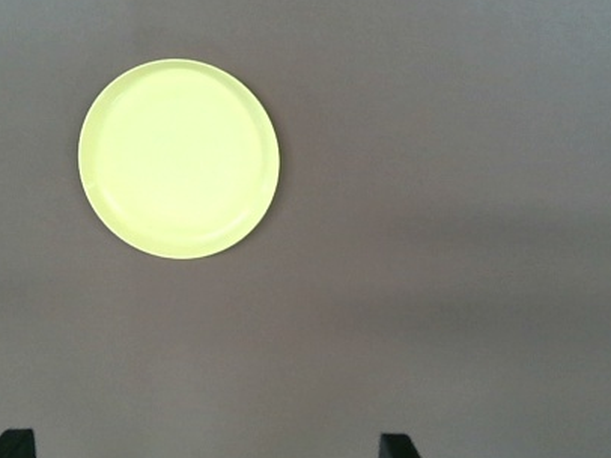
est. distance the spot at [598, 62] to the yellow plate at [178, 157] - 39 cm.
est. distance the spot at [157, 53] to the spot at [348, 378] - 38 cm.
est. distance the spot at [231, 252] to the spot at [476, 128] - 26 cm.
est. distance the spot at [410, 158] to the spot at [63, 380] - 43 cm.
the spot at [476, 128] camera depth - 56 cm.
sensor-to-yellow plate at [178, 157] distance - 54 cm.
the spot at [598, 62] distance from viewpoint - 55 cm.
